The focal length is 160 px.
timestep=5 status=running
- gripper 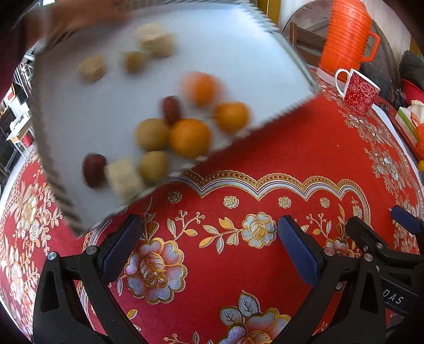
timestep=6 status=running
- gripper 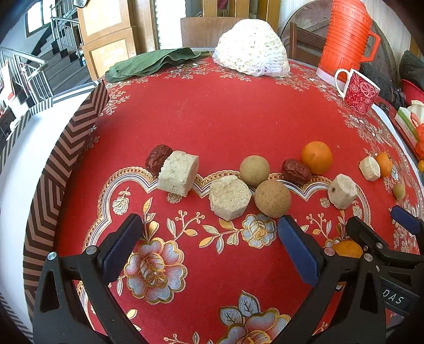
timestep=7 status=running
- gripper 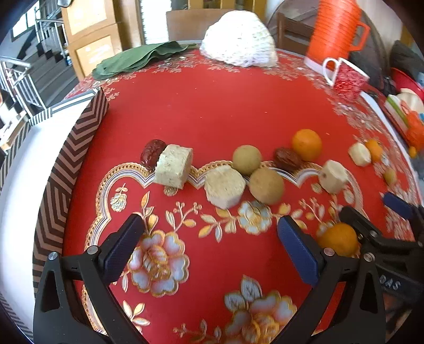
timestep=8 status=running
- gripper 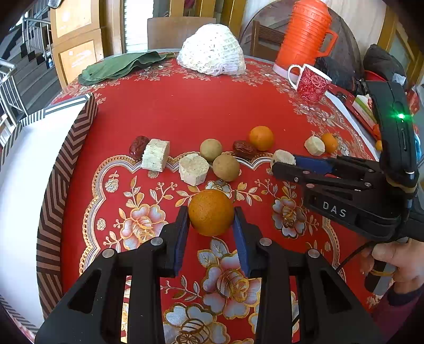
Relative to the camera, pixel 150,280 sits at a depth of 52 millimetres.
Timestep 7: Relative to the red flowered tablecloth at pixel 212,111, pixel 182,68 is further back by 75 millimetres.
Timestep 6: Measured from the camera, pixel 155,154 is 130 millimetres away.
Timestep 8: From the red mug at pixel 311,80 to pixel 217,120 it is 281 millimetres.
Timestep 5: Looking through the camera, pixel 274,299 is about 80 millimetres away.
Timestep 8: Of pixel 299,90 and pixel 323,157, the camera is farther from pixel 299,90.
